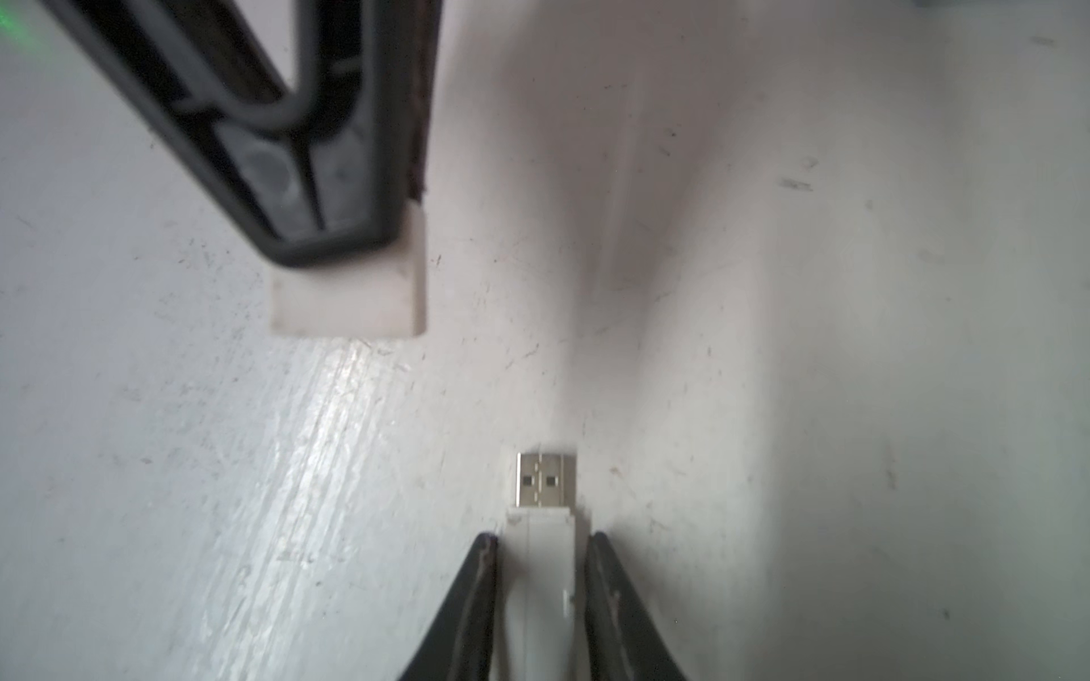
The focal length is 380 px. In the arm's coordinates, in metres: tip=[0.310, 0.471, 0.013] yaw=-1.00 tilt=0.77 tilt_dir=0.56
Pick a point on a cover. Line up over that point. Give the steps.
Cover: pixel (348, 300)
Where the gripper would land: (543, 555)
Error right in the picture: about -0.024 m
Error up in the picture: about 0.037 m
Picture right, in the arm's axes = (cos(yaw), sin(yaw)) = (cos(-1.00), sin(-1.00)) = (0.540, -0.841)
Picture up, in the arm's axes = (-sin(yaw), cos(yaw)) = (0.841, 0.540)
Move = error right * picture right + error up * picture up = -0.024 * (0.540, -0.841) + 0.037 * (0.841, 0.540) = (0.018, 0.040) m
Target = tip + move = (0.310, 0.471) + (0.018, 0.040) = (0.328, 0.511) m
Length of the move = sqrt(0.018^2 + 0.040^2) = 0.044 m
Lined up already (within 0.02 m)? 0.044 >= 0.02, so no
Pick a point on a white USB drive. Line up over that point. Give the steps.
White USB drive: pixel (540, 566)
Where the gripper would land: (543, 555)
Error right in the picture: about -0.001 m
Error up in the picture: about -0.001 m
Picture right, in the arm's axes = (cos(yaw), sin(yaw)) = (cos(-1.00), sin(-1.00)) = (0.540, -0.841)
Picture up, in the arm's axes = (-sin(yaw), cos(yaw)) = (0.841, 0.540)
Move = error right * picture right + error up * picture up = -0.001 * (0.540, -0.841) + (-0.001) * (0.841, 0.540) = (-0.001, 0.000) m
Target = tip + move = (0.310, 0.471) + (-0.001, 0.000) = (0.309, 0.471) m
Length of the move = sqrt((-0.001)^2 + 0.000^2) = 0.001 m
Lined up already (within 0.02 m)? 0.001 < 0.02, so yes
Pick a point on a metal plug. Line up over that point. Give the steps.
Metal plug: pixel (546, 480)
Where the gripper would land: (543, 555)
Error right in the picture: about 0.001 m
Error up in the picture: about 0.017 m
Picture right, in the arm's axes = (cos(yaw), sin(yaw)) = (cos(-1.00), sin(-1.00)) = (0.540, -0.841)
Picture up, in the arm's axes = (-sin(yaw), cos(yaw)) = (0.841, 0.540)
Move = error right * picture right + error up * picture up = 0.001 * (0.540, -0.841) + 0.017 * (0.841, 0.540) = (0.015, 0.008) m
Target = tip + move = (0.310, 0.471) + (0.015, 0.008) = (0.325, 0.479) m
Length of the move = sqrt(0.015^2 + 0.008^2) = 0.017 m
Lined up already (within 0.02 m)? 0.017 < 0.02, so yes
